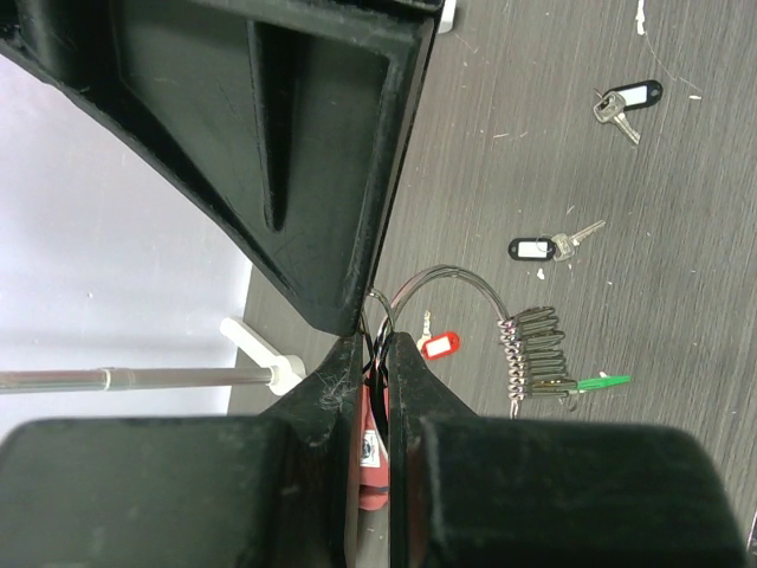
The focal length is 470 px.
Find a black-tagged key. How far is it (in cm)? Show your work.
Location: (539, 249)
Endpoints: (508, 249), (555, 249)
Size in pixels = 555 - 508 = 47 px
Actual size ~ 4.7 cm
Depth = focal length * actual size / size in pixels = 470 * 4.7 / 47 = 47.0 cm
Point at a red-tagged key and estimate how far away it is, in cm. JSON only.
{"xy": [445, 343], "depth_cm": 50.1}
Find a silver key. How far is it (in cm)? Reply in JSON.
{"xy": [608, 111], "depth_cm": 40.5}
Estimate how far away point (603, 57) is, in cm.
41.2
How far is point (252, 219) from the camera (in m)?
0.104
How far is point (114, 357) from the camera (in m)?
0.691
